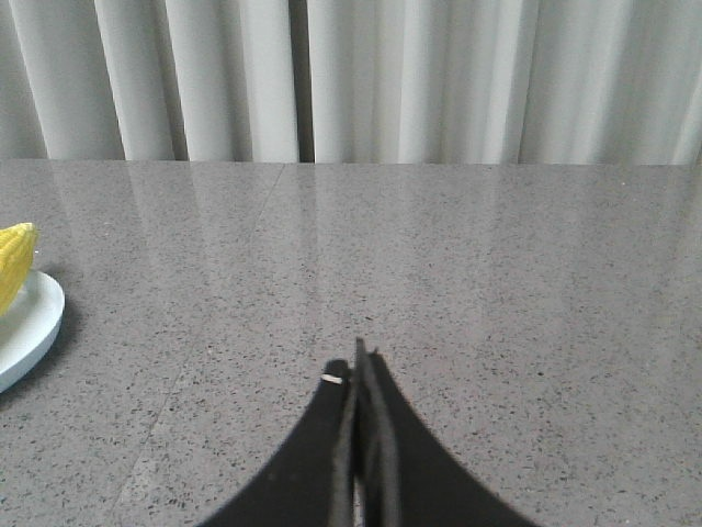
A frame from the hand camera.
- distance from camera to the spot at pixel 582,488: 279 mm
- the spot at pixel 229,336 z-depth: 392 mm
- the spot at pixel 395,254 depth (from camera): 501 mm
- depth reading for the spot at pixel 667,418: 319 mm
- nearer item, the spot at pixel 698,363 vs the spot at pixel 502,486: the spot at pixel 502,486
